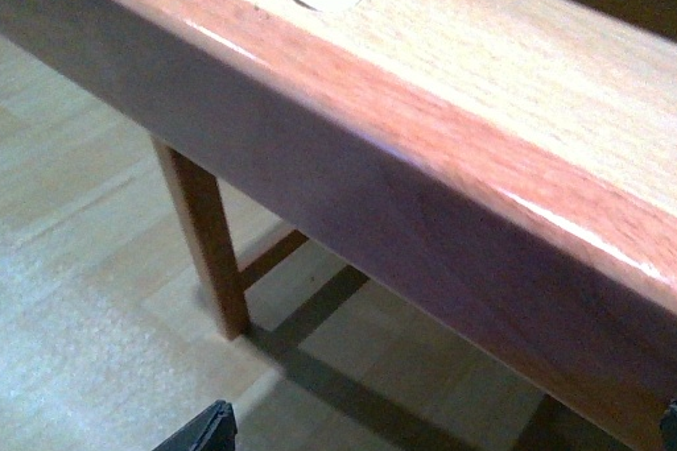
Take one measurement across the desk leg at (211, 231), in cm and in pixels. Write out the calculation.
True size ≈ 5.7 cm
Opposite edges: (186, 240), (227, 226)
Size in pixels = √((227 - 186)² + (240 - 226)²) = 43 px
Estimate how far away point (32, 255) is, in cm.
94.4
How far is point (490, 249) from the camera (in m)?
0.104
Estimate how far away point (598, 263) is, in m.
0.091
